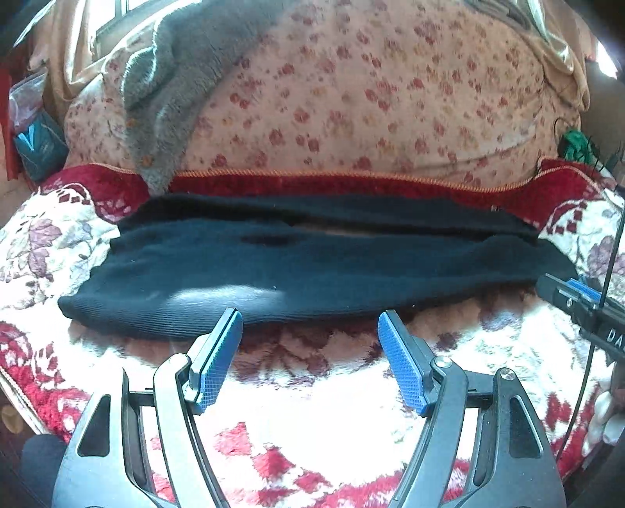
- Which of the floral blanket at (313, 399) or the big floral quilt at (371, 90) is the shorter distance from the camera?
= floral blanket
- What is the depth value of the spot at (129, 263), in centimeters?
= 22.9
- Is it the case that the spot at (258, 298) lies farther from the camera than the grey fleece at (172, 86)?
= no
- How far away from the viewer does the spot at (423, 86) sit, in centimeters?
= 35.9
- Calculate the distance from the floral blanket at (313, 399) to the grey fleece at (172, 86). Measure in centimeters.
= 55.2
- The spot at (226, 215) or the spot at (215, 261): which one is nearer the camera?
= spot at (215, 261)
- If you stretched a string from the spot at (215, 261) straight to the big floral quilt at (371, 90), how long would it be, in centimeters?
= 40.5
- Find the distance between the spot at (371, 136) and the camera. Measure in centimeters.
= 38.4
